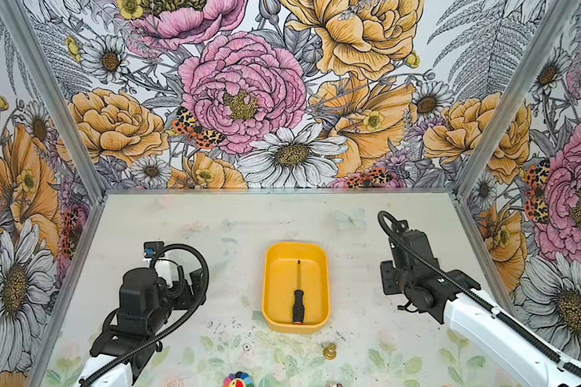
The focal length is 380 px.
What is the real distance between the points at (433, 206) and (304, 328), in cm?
61.5
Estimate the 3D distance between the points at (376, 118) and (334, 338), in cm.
61.4
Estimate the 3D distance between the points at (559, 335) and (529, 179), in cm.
38.3
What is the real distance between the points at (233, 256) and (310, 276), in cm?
22.6
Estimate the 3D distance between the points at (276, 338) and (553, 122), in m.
0.825
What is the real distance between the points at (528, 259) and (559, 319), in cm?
16.6
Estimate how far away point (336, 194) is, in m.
1.263
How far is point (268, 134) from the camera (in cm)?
111.1
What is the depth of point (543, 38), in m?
0.883
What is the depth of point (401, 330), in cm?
93.5
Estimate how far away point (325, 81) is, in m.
0.993
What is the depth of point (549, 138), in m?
0.905
